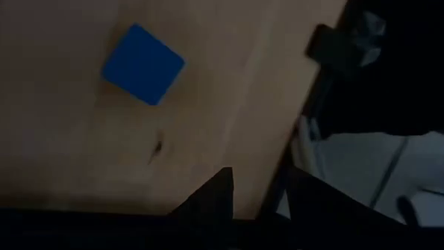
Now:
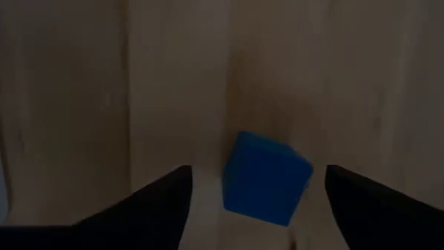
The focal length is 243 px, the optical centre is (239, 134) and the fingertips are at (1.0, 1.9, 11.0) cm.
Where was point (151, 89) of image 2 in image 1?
out of view
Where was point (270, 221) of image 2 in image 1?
[141, 98]
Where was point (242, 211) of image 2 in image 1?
[118, 81]
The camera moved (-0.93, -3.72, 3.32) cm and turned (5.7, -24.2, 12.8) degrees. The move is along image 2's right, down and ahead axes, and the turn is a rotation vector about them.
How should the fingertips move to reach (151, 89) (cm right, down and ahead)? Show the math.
Match in image 1: out of view, so can't triangulate
Depth by eye ≈ 12.3 cm
Right of the camera = (x − centre x) × depth / focal length = (151 − 239) × 12.3 / 243 = -4.5 cm
Down from the camera = (y − centre y) × depth / focal length = (89 − 134) × 12.3 / 243 = -2.3 cm
Offset = (right, down, depth) − fingertips = (-4.5, -2.3, 12.3) − (1.0, 1.9, 11.0) = (-5.5, -4.2, 1.3) cm
Between the fingers? no
